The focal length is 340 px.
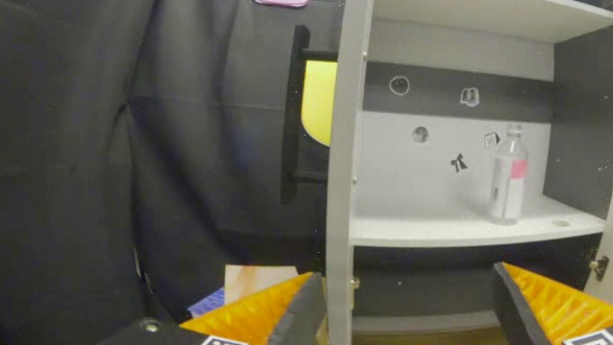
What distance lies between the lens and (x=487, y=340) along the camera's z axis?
1.967 ft

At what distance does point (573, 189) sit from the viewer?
58.1 cm

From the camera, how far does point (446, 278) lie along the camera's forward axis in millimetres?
789

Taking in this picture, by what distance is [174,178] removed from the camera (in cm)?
114.6

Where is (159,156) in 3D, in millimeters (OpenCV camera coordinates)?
(-506, -37, 1068)

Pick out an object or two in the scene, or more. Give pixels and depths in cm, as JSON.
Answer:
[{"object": "bottle", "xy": [507, 175], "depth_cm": 51.2}]

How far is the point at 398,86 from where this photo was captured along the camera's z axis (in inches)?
28.81

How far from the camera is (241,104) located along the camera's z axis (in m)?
1.170

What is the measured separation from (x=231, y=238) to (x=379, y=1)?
105.3 cm

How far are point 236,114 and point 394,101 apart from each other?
2.072ft

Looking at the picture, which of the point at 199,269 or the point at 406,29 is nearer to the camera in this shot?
the point at 406,29

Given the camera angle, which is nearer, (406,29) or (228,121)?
(406,29)

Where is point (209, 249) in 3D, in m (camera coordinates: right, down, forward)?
(-0.391, 0.350, 1.258)

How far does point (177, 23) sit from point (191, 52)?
13.2cm

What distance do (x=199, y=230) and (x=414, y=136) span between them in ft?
2.950

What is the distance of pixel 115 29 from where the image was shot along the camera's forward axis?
73.2 cm

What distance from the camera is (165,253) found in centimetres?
122.1

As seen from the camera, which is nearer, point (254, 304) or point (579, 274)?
point (254, 304)
